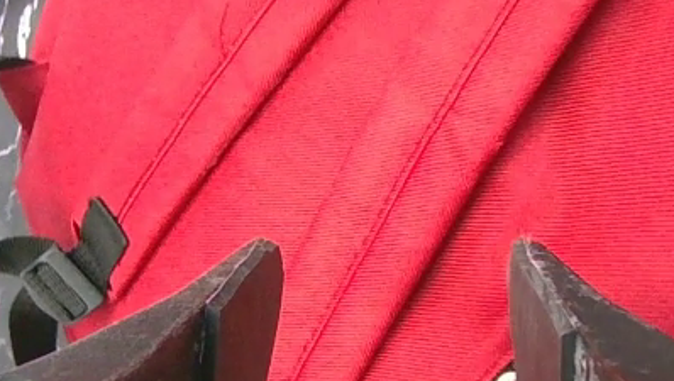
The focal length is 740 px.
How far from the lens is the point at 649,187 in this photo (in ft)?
0.62

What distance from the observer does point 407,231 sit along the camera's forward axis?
232mm

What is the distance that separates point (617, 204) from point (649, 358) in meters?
0.12

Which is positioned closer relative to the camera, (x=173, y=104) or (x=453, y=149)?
(x=453, y=149)

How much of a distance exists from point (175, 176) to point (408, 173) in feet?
0.34

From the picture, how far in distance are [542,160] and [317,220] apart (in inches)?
3.30

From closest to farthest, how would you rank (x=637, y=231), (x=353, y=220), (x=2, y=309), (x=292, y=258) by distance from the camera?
(x=637, y=231) < (x=353, y=220) < (x=292, y=258) < (x=2, y=309)

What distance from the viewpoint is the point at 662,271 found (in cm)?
18.5

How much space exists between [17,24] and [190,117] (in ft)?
1.09

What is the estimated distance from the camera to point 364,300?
24.2cm

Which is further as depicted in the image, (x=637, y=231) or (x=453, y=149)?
(x=453, y=149)

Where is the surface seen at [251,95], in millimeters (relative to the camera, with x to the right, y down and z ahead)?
(-29, -34, 267)

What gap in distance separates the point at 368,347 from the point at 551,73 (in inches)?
4.19

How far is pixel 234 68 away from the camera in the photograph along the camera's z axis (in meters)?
0.27

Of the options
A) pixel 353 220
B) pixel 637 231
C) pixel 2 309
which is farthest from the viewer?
pixel 2 309

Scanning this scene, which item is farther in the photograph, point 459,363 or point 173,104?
point 173,104

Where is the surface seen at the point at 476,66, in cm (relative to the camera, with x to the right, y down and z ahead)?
(4.2, -3.7, 21.6)

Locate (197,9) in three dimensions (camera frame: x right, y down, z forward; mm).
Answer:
(-51, -68, 280)

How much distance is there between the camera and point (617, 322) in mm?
93

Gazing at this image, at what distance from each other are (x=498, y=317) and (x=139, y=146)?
16.0cm

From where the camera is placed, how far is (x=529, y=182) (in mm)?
213

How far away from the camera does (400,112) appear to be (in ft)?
0.77

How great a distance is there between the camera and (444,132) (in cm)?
22.3
